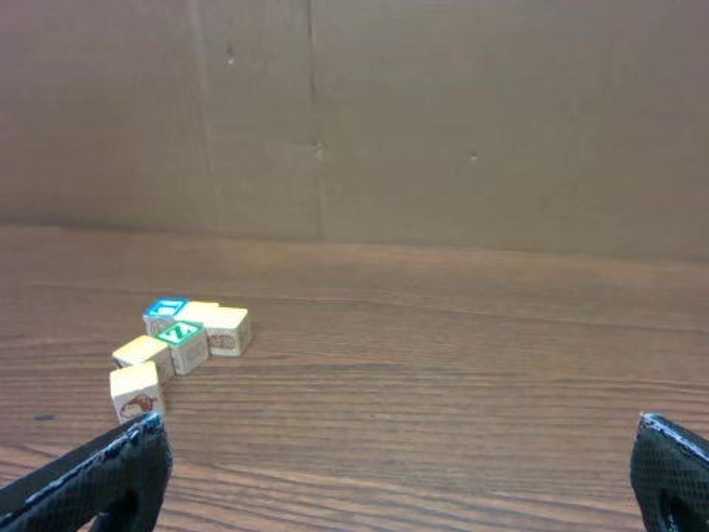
(1) Which is closest to the camera between pixel (0,111) and pixel (531,61)? Reply in plain English.
Solution: Pixel (531,61), I think.
(2) How far back from the lens is pixel (675,382)? Give it in m. Round it. Reply in plain English.
Solution: 0.36 metres from the camera.
(3) What's the z-distance of pixel (225,145) from the camera? Give it in m. Round it. Reply in plain English.
Solution: 0.63 metres or so.
(4) Please tell me whether pixel (696,64) or pixel (539,445) is farther from the camera. Reply in plain English.
Solution: Pixel (696,64) is the more distant one.
(5) Estimate the distance from the camera to pixel (564,206). Give it in m. Round it. Reply in plain English.
Solution: 0.57 metres, roughly.
